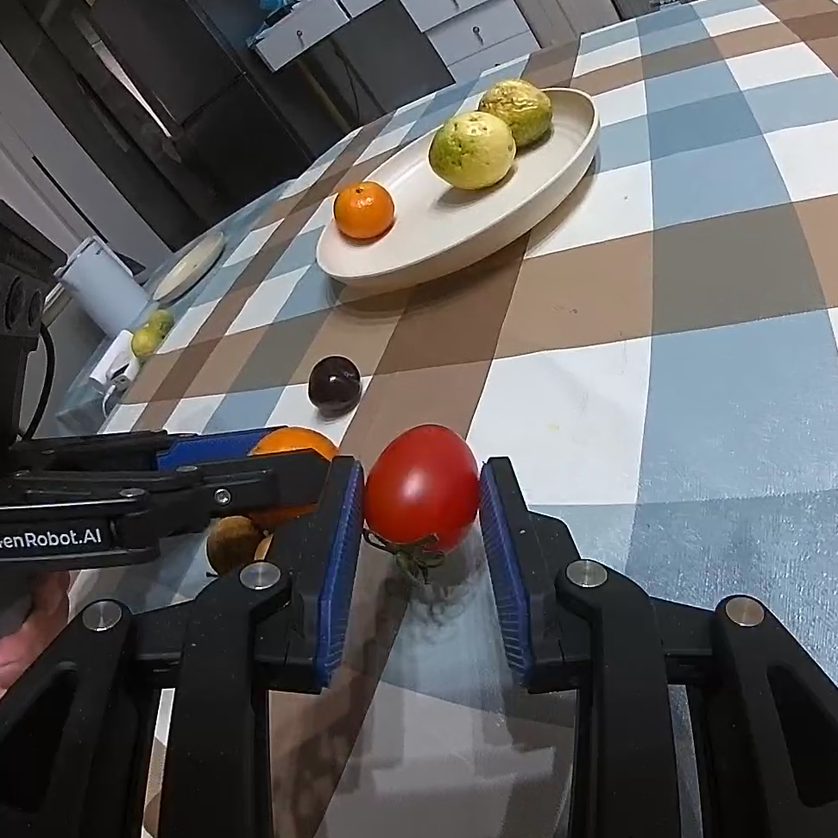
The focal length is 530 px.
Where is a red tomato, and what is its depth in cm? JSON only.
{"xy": [423, 489], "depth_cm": 11.2}
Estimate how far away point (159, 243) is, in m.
2.963
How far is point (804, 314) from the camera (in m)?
0.142
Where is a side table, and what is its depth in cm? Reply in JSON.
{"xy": [81, 406], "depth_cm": 93.0}
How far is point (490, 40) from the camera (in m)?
1.614
